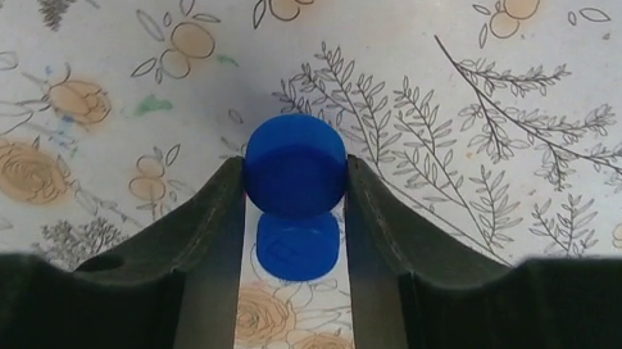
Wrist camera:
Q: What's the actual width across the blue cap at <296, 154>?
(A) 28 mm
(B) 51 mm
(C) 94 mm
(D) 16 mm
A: (A)
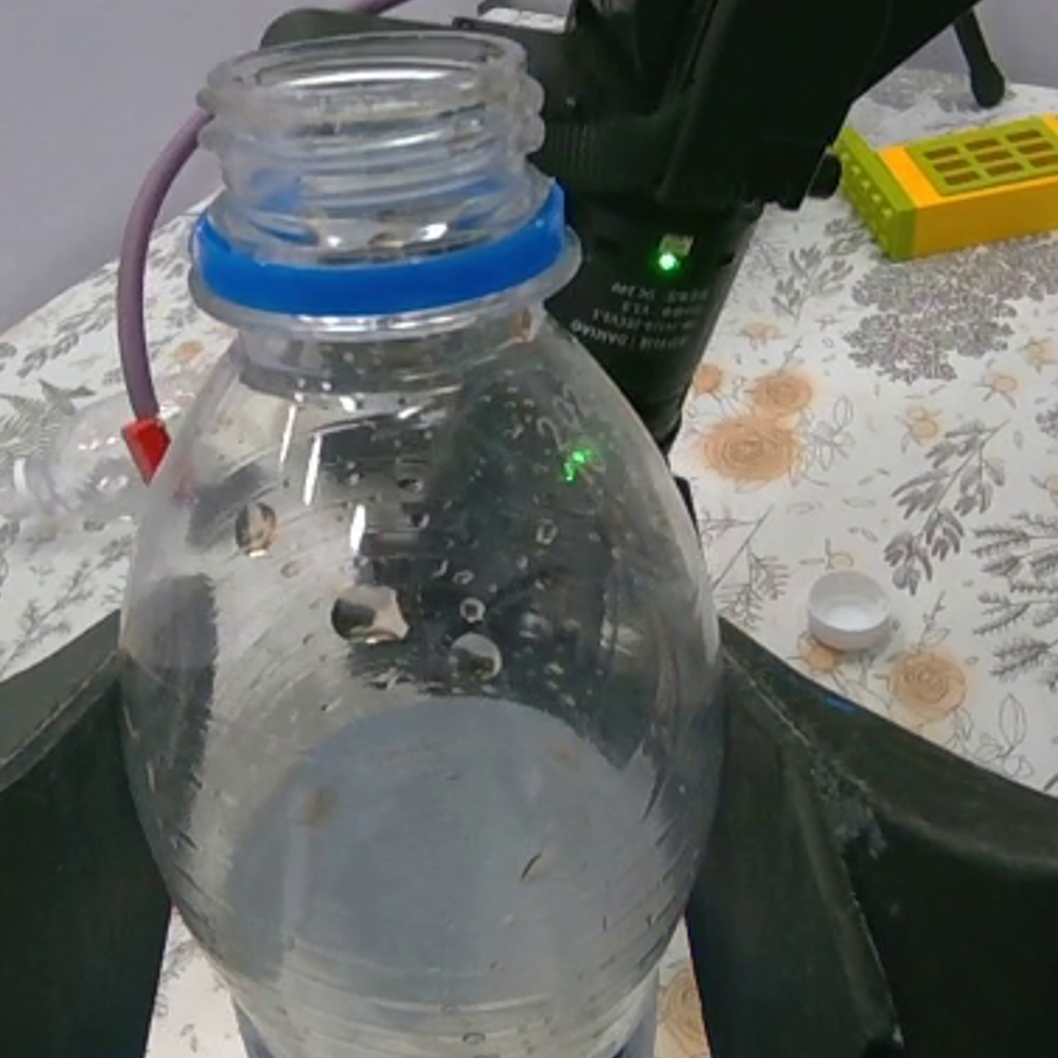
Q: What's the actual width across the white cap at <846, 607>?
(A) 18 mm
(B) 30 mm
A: (B)
